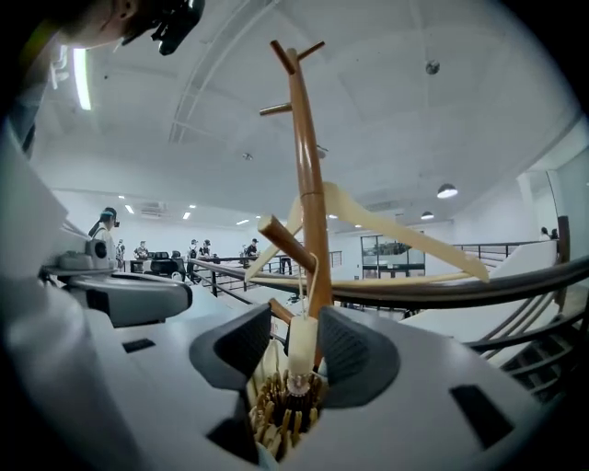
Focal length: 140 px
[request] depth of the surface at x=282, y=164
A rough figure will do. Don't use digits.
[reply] eleven feet
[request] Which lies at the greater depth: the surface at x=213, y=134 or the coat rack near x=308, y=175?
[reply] the surface at x=213, y=134
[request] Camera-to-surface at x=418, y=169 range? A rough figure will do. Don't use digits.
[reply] ten feet
